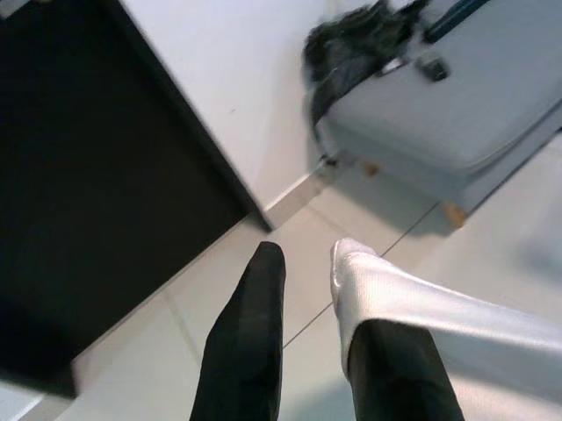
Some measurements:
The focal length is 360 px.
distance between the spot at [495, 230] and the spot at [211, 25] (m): 0.824
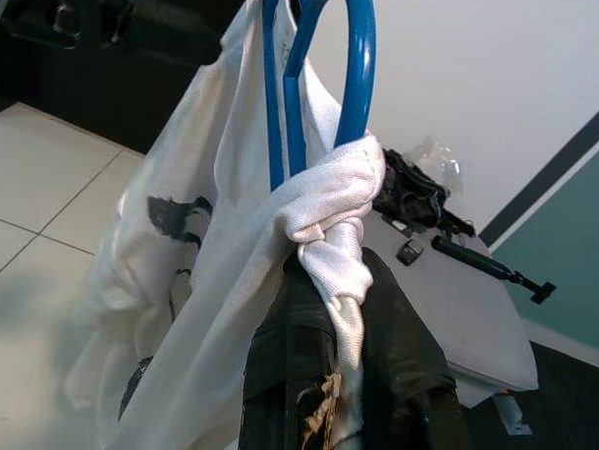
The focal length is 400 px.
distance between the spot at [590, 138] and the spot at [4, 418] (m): 1.508
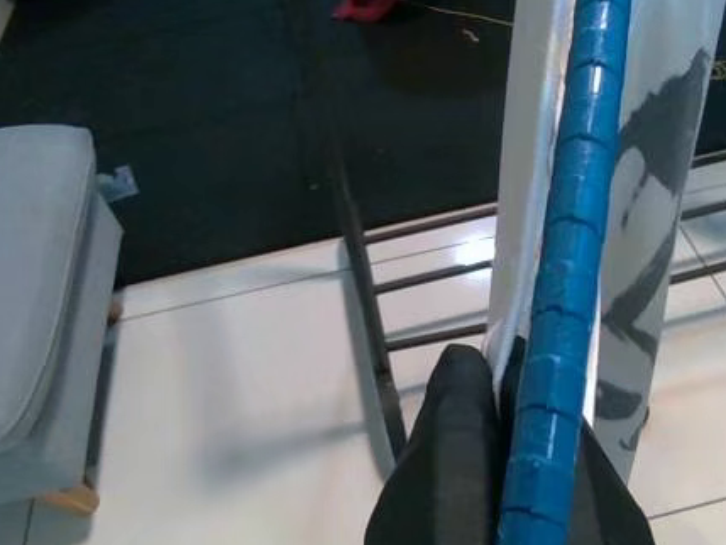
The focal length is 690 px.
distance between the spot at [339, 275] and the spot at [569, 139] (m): 1.109
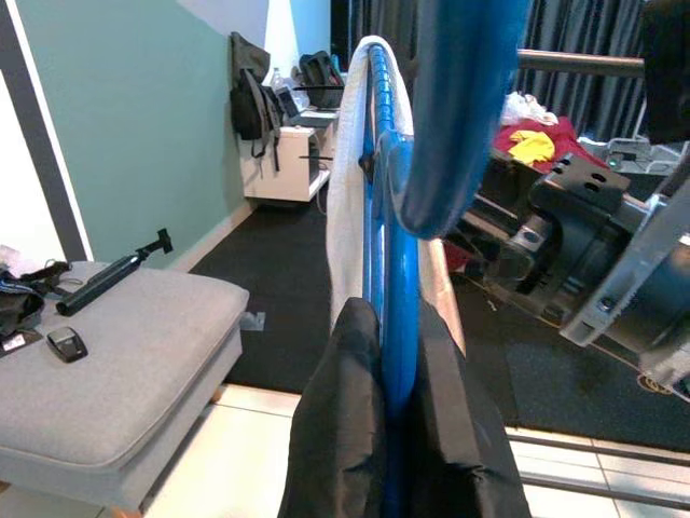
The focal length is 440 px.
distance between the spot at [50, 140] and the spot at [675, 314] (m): 1.297
